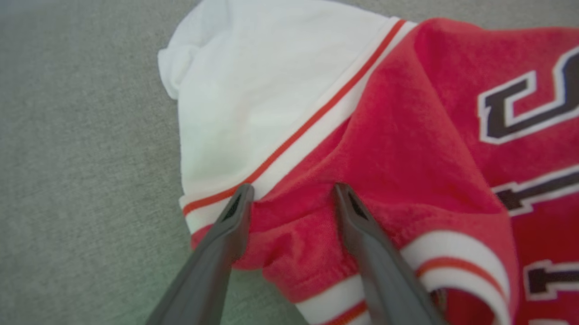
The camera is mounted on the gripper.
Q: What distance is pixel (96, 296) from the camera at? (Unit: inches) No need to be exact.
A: around 3 in
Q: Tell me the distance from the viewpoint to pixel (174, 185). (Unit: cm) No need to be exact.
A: around 9 cm
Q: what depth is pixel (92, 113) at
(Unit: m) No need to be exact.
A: around 0.10 m
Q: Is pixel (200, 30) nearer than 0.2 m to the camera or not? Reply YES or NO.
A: YES
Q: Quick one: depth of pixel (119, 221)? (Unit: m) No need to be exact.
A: around 0.09 m
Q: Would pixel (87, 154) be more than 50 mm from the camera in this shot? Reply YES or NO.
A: YES
